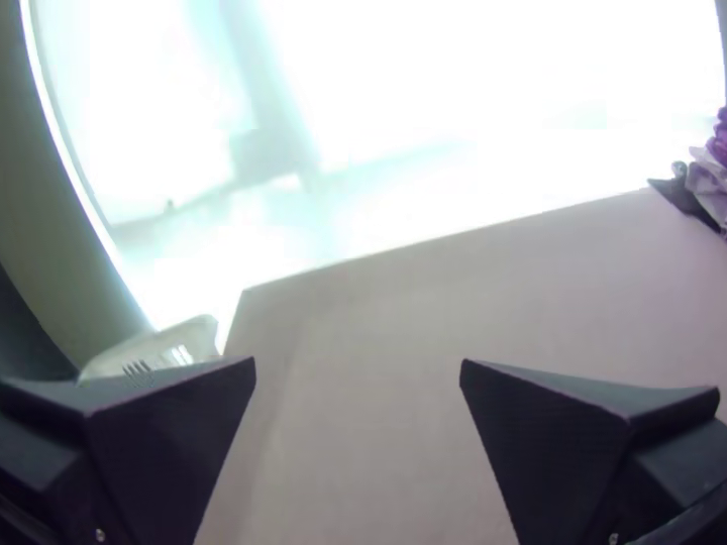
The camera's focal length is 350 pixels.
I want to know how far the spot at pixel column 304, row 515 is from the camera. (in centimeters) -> ~26.2 centimeters.
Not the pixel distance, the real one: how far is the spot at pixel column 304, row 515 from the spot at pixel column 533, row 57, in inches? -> ~32.5 inches.
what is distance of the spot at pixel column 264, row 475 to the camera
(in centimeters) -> ~30.6 centimeters.
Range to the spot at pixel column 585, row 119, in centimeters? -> ~61.4 centimeters.
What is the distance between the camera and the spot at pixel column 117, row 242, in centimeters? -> ~70.2 centimeters.
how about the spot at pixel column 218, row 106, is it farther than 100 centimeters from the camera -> No.
